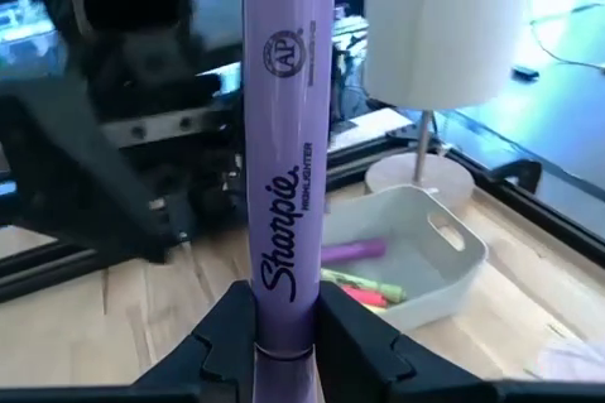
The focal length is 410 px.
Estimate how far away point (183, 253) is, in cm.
56.1
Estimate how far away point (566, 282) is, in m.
0.438
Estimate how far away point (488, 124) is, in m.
2.448
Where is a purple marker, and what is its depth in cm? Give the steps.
Position in the image: (284, 214)
Edges: (249, 227), (322, 227)
Span in pixels = 322 − 249 = 73 px
Actual span ≈ 1.6 cm
Depth = focal length × actual span / span in pixels = 410 × 1.6 / 73 = 9.0 cm
